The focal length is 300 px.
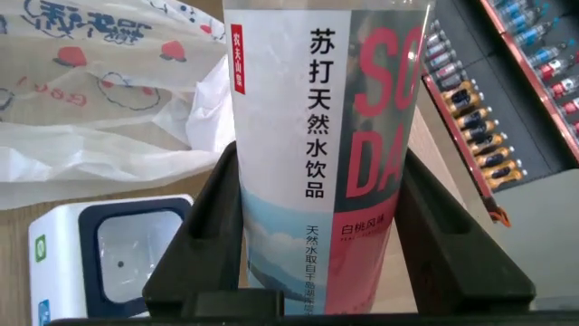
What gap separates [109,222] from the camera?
0.22 m

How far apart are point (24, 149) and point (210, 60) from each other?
0.709 feet

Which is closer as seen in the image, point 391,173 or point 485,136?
point 391,173

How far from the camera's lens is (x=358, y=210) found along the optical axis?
0.08 metres

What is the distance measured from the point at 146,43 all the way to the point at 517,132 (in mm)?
2099

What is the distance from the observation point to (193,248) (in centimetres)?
7.4

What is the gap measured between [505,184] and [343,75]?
6.880 feet

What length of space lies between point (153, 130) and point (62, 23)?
13.0cm

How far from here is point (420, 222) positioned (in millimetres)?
84

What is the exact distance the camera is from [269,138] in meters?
0.08

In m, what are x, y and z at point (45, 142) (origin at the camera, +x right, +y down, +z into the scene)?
(-0.183, -0.015, 0.222)

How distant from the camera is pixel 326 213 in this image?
0.268ft

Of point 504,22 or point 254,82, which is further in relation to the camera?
point 504,22

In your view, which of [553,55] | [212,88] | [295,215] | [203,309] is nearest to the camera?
[203,309]

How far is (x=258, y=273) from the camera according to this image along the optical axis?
0.336ft

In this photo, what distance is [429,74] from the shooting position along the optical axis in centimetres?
191.2

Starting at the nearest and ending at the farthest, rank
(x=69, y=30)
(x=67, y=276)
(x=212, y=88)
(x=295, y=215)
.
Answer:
(x=295, y=215), (x=67, y=276), (x=69, y=30), (x=212, y=88)

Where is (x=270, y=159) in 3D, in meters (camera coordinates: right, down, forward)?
(-0.004, -0.001, 0.078)

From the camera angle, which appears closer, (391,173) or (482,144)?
(391,173)

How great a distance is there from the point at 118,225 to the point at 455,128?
1970 mm

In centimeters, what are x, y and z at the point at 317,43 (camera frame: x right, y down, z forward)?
(0.6, -2.5, 6.3)

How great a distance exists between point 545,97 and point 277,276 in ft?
6.97

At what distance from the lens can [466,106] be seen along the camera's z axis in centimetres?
183.9
